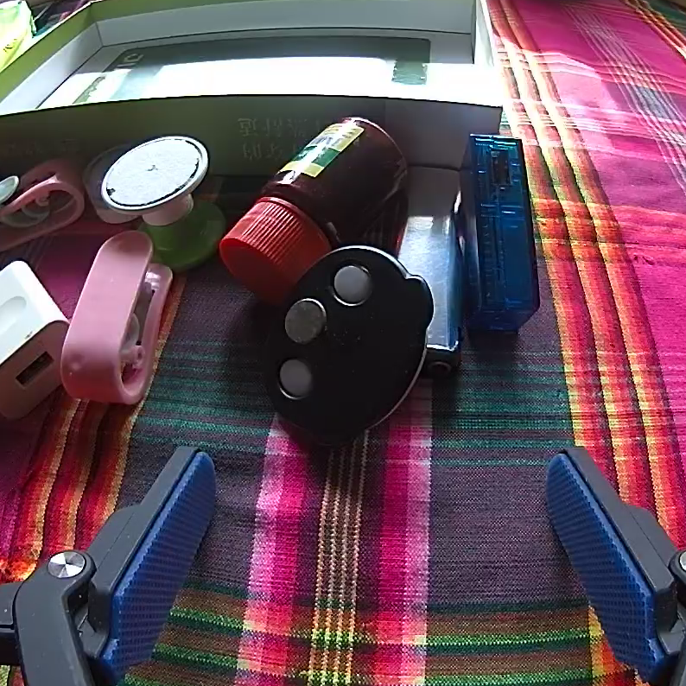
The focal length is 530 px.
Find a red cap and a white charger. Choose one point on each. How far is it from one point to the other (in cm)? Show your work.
Red cap: at (276, 243), depth ≈ 13.3 cm
White charger: at (13, 328), depth ≈ 12.3 cm
Difference across the image ≈ 7.8 cm
Depth difference = 13.3 - 12.3 = 1.0 cm
Distance = √(difference across the image² + depth difference²) = √(7.8² + 1.0²) = 7.9 cm
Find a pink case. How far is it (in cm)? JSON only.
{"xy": [113, 328], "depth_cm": 12.1}
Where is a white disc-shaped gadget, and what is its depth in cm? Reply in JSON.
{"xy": [152, 181], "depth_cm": 14.1}
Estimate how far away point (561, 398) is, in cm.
13.3
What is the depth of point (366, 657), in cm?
9.5
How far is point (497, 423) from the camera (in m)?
0.129
